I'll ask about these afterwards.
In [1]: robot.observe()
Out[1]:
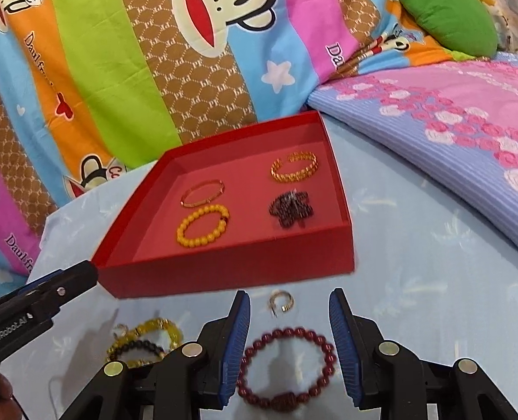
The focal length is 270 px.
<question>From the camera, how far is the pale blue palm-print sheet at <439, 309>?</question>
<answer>13.9 cm from the camera.</answer>
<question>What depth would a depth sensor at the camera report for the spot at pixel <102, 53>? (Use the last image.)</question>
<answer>That's 36.9 cm.</answer>
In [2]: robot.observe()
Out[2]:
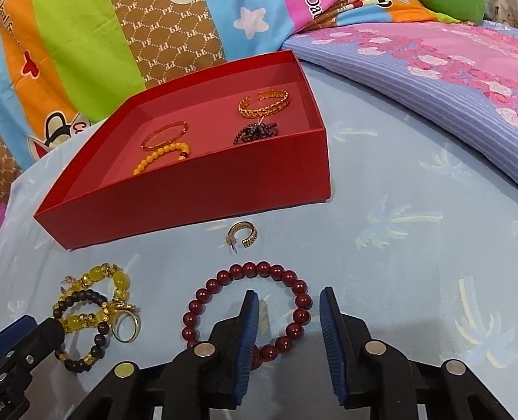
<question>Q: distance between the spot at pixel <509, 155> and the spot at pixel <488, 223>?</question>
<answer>Best guess: 5.9 cm.</answer>
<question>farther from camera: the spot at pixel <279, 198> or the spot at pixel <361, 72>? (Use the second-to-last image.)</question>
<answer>The spot at pixel <361, 72>, I'd say.</answer>
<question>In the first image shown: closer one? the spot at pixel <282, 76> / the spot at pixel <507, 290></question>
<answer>Should be the spot at pixel <507, 290>.</answer>
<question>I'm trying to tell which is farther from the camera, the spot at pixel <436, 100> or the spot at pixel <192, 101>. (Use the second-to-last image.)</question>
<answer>The spot at pixel <192, 101>, by depth.</answer>
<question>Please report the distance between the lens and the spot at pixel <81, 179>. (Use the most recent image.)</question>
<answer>The camera is 24.0 cm from the spot at pixel <81, 179>.</answer>
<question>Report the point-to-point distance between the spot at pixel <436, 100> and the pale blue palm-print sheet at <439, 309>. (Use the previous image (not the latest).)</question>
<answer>It's about 31.4 cm.</answer>
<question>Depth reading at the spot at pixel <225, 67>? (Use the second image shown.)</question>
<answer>Maybe 31.9 cm.</answer>
